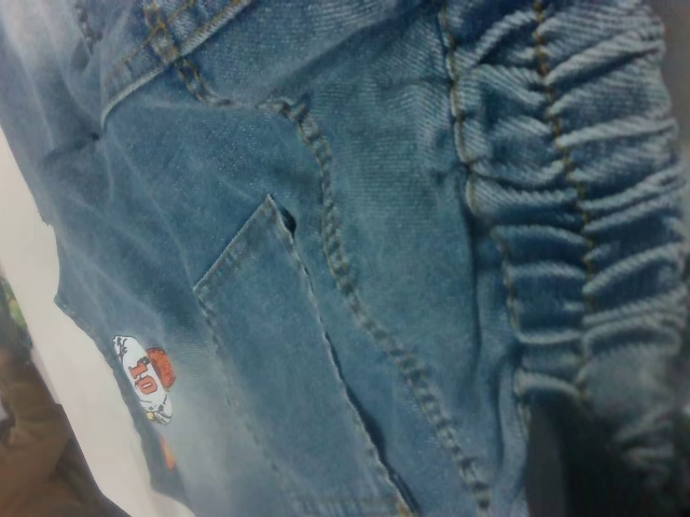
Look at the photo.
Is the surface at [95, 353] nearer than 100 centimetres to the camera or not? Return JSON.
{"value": true}
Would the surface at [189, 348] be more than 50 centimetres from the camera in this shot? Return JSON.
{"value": false}
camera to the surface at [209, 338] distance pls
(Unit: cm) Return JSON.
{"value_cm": 30.9}
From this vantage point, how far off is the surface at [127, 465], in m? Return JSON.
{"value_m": 0.649}
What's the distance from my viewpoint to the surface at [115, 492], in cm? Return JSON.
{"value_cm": 76.0}
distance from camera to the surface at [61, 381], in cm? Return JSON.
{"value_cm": 77.1}
